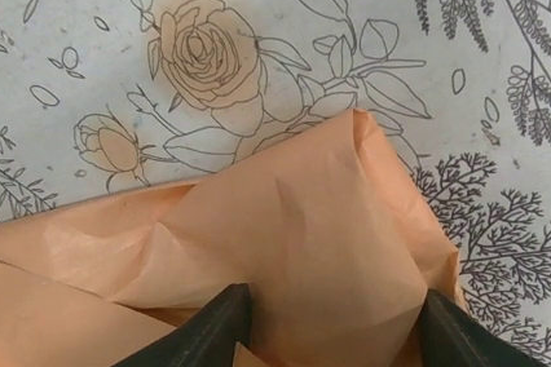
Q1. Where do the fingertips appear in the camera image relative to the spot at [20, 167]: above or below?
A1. Below

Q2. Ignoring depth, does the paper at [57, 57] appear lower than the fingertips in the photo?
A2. No

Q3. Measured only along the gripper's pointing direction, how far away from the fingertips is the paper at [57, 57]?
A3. 4 cm

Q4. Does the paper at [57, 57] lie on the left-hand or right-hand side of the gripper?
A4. Left

